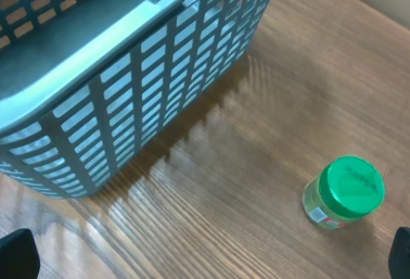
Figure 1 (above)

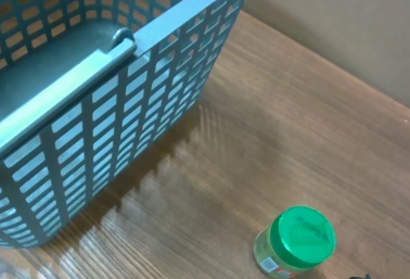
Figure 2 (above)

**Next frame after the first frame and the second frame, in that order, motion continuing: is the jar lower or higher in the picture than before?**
lower

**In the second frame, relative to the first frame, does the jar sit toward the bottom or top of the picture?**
bottom

